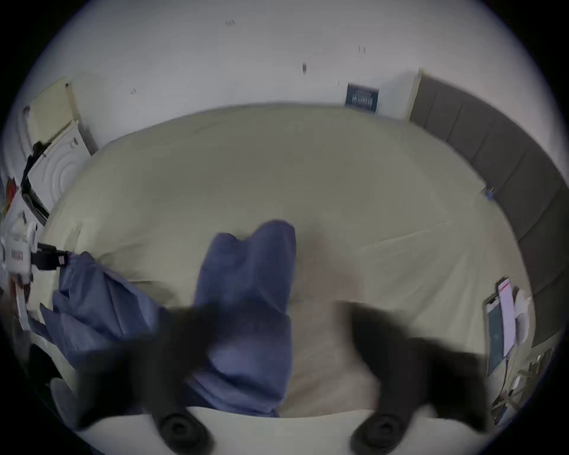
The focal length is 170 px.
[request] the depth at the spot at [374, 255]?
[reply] roughly 161 millimeters
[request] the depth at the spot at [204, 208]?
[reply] roughly 206 millimeters
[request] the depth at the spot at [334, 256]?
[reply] roughly 164 millimeters
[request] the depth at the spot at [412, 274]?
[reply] roughly 145 millimeters
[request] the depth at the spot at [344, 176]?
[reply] roughly 222 millimeters
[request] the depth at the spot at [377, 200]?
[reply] roughly 197 millimeters
